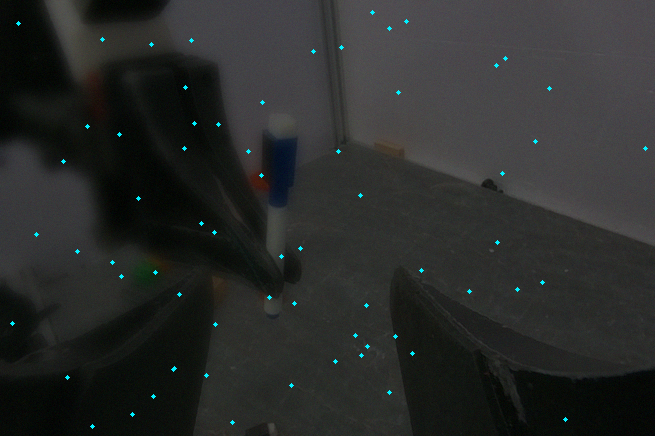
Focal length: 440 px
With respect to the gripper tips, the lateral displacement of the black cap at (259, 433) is 4.5 centimetres to the left.
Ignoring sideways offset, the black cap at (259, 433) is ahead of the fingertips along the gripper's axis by 3.0 centimetres.
